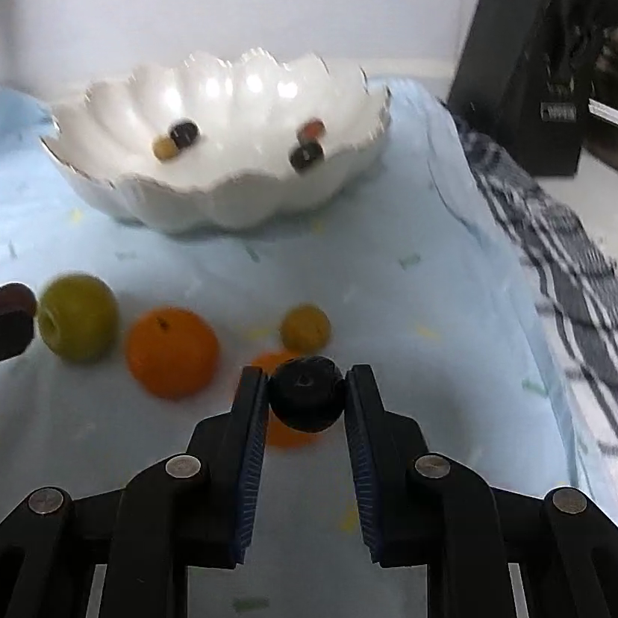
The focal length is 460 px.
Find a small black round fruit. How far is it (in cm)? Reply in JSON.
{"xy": [305, 392], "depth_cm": 10.7}
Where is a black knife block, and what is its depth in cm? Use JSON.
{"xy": [504, 92], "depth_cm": 37.4}
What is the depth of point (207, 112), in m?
0.447
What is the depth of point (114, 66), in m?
0.455
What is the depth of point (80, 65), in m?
0.445
